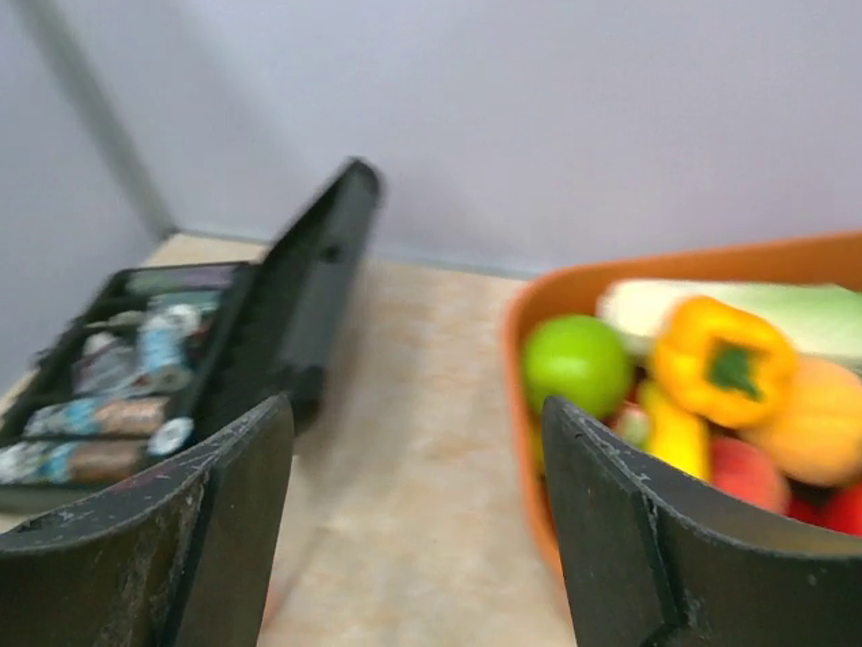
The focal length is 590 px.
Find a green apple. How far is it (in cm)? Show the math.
Location: (574, 358)
Edges: (523, 361), (633, 369)
Size in the image = sqrt((633 - 523)^2 + (369 - 361)^2) = 110 px
Real size ≈ 7.7 cm
Distance = focal length * real size / size in the image = 590 * 7.7 / 110 = 41.3 cm
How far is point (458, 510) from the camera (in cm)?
51.7
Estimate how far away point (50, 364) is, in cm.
65.9
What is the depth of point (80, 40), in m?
0.762
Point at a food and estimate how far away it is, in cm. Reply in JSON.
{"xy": [823, 439], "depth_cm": 34.3}
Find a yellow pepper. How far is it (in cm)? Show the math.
Location: (722, 360)
Edges: (702, 414), (744, 311)
Size in the image = sqrt((744 - 702)^2 + (414 - 311)^2) = 111 px
Real size ≈ 6.5 cm
Distance = focal length * real size / size in the image = 590 * 6.5 / 111 = 34.5 cm
